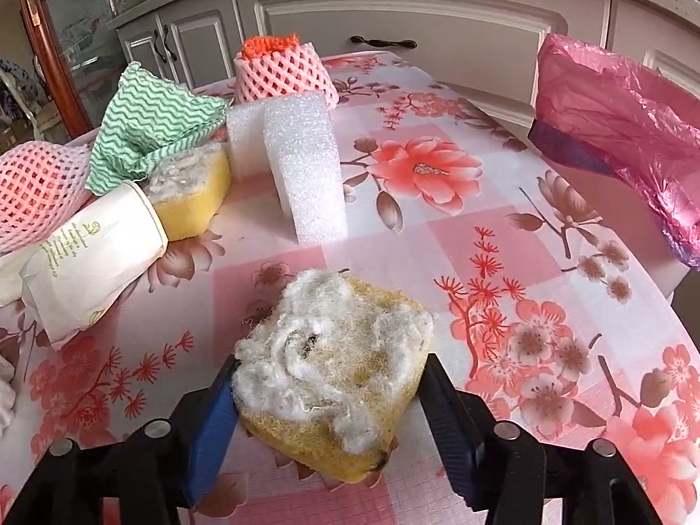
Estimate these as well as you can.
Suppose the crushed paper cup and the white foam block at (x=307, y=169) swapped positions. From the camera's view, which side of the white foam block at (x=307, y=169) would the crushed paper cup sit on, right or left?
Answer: right
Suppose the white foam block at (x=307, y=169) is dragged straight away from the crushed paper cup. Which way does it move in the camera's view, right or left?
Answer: right
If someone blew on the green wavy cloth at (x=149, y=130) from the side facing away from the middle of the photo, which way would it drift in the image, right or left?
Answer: right
